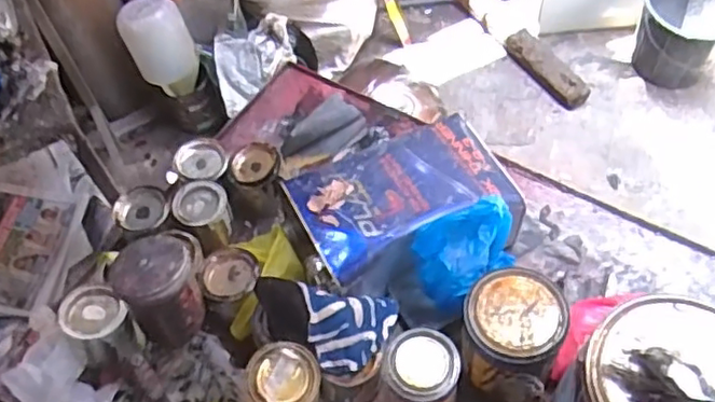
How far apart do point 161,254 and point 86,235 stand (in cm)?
83.6

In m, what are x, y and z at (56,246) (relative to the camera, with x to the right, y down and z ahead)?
(-0.630, 0.095, 1.425)

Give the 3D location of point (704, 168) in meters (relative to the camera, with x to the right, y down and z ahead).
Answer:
(0.948, -0.088, 1.830)

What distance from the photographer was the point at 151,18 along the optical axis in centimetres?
169.0

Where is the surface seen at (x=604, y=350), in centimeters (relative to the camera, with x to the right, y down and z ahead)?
(21.1, 12.8, 57.3)

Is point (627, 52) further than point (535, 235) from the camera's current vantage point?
Yes

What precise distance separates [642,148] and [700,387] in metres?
1.448

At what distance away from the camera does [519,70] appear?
79.45 inches

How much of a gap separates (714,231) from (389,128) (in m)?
1.131

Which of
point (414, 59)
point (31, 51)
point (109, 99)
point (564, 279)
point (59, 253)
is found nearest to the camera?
point (564, 279)

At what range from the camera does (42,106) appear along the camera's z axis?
103.7 cm

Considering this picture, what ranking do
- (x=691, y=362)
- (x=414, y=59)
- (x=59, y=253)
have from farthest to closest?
1. (x=414, y=59)
2. (x=59, y=253)
3. (x=691, y=362)

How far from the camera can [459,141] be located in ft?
2.764

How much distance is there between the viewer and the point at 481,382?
0.735 metres

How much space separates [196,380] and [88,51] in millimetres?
1263

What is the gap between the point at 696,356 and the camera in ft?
1.848

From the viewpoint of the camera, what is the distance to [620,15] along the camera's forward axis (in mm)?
2056

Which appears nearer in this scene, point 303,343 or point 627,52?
point 303,343

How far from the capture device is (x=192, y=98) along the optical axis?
6.201 feet

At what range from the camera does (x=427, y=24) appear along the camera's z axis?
2183mm

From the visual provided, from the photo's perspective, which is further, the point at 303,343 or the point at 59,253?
the point at 59,253

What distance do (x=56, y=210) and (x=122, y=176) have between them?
14.25 inches

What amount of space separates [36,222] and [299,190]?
901 mm
